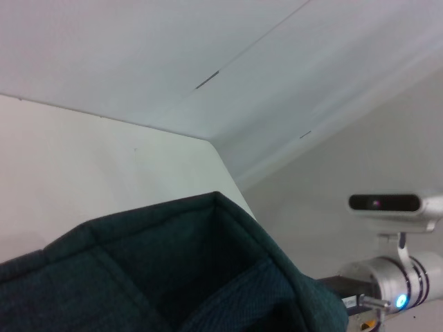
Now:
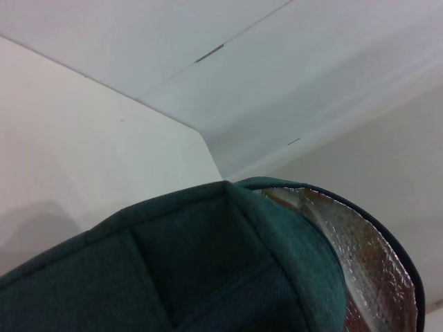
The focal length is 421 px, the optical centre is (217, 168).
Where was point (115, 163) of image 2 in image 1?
[132, 189]
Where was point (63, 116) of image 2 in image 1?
[84, 157]
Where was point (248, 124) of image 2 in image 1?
[255, 128]
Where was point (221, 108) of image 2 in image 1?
[226, 119]
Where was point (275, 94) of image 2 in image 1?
[276, 100]
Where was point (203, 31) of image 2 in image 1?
[198, 65]
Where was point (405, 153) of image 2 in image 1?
[417, 135]
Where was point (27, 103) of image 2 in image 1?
[55, 153]
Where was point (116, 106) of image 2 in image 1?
[129, 135]
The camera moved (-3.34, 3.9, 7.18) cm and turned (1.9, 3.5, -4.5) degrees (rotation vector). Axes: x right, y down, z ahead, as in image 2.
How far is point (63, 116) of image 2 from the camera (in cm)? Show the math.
Match in image 1: (84, 157)
Lens distortion: small
Without the rotation = (84, 157) rotated by (-1.9, -3.5, 4.5) degrees = (56, 159)
Parallax in y = 159 - 116 = 43 px
Pixels from centre = 159 - 168 = -9 px
Depth = (focal length × move down - pixels from centre × move ahead) / parallax = (421 × 3.9 - (-9) × 7.18) / 43 = (1641.9 - (-64.62)) / 43 = 1706.52 / 43 = 39.7 cm
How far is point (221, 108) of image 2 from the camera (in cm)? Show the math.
Match in image 1: (226, 119)
Lens distortion: small
Without the rotation = (226, 119) rotated by (-1.9, -3.5, 4.5) degrees = (204, 133)
Parallax in y = 133 - 108 = 25 px
Pixels from centre = 133 - 168 = -35 px
Depth = (focal length × move down - pixels from centre × move ahead) / parallax = (421 × 3.9 - (-35) × 7.18) / 25 = (1641.9 - (-251.3)) / 25 = 1893.2 / 25 = 75.7 cm
